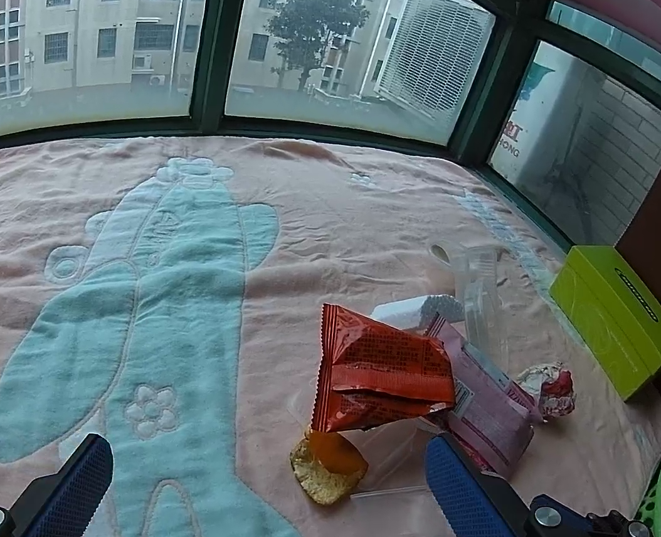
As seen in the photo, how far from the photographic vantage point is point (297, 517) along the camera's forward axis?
0.631 ft

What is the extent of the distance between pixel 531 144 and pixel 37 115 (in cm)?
118.8

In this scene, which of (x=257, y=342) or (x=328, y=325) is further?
(x=257, y=342)

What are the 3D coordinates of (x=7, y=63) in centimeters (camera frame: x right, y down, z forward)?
(-46.3, -35.0, 37.5)

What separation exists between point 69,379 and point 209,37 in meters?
0.532

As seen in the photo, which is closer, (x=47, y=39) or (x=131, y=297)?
(x=131, y=297)

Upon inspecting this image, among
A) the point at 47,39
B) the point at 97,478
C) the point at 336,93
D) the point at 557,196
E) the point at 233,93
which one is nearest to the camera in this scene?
the point at 97,478

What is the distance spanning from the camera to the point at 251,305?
0.317 metres

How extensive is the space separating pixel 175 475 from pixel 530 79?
4.055ft

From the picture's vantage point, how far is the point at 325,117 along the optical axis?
73.1 cm

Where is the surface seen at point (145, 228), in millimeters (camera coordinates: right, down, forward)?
(-187, -46, 364)

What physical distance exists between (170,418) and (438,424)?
0.182m

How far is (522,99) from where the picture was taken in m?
0.982

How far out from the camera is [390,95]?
2.493 feet

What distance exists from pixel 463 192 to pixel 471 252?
25.1cm

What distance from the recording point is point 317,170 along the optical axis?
22.94 inches

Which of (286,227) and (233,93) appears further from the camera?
(233,93)

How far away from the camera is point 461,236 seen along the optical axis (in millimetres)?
554

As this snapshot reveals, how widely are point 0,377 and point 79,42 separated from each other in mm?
515

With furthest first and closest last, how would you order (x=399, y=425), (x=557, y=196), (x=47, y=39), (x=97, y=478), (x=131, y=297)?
(x=557, y=196) → (x=47, y=39) → (x=131, y=297) → (x=399, y=425) → (x=97, y=478)

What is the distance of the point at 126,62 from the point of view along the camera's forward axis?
488mm

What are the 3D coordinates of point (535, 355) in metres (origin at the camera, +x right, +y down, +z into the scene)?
(0.239, 0.088, 0.391)

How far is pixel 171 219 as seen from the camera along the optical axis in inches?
15.27
